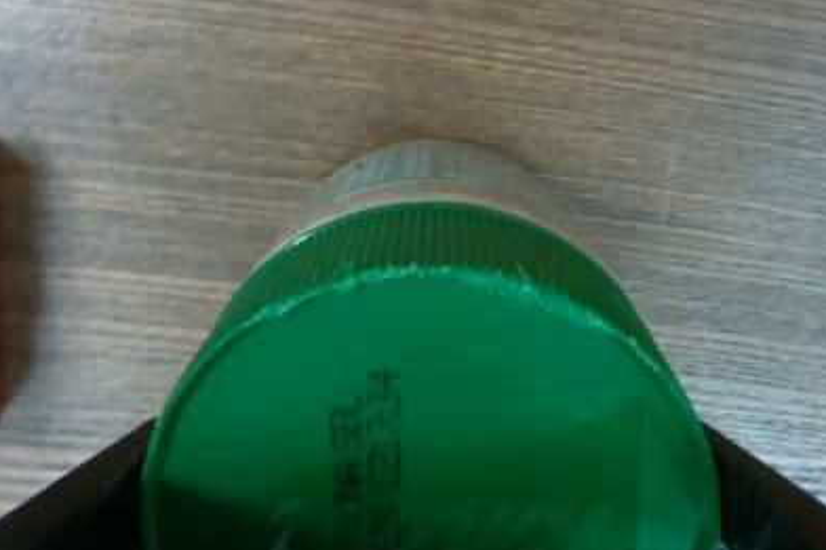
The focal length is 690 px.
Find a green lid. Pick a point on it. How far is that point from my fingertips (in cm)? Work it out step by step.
Where the fingertips would meet: pixel (426, 452), depth ≈ 9.5 cm
Green lid: pixel (426, 426), depth ≈ 7.3 cm
Forward = object depth - fingertip depth = 7.3 - 9.5 = -2.2 cm
Right of the fingertips ≈ 0.0 cm
Down from the fingertips ≈ -1.1 cm
Straight-line distance = sqrt(forward^2 + right^2 + down^2) = sqrt((-2.2)^2 + 0.0^2 + (-1.1)^2) = 2.5 cm
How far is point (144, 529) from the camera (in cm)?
7.6
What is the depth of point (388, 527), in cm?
7.6
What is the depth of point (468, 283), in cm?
6.9
